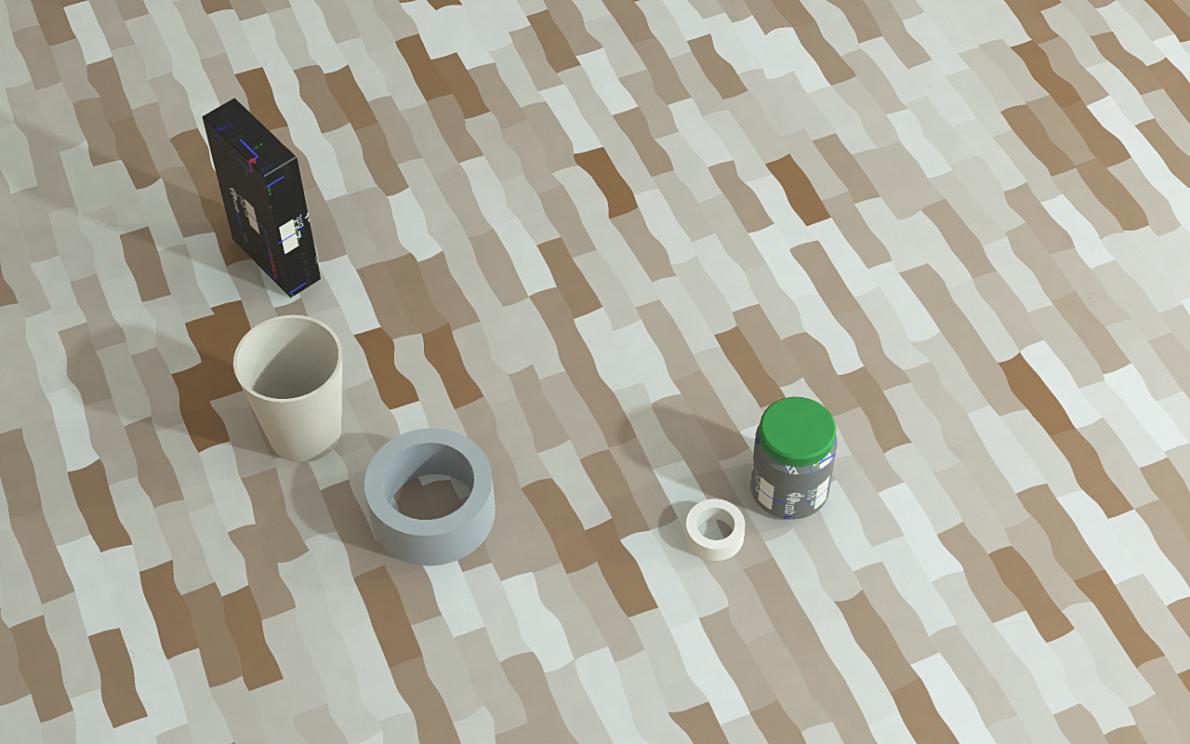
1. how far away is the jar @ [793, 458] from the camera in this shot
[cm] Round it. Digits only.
152
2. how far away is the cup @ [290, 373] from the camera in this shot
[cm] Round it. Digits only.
164
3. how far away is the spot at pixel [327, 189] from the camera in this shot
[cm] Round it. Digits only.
182
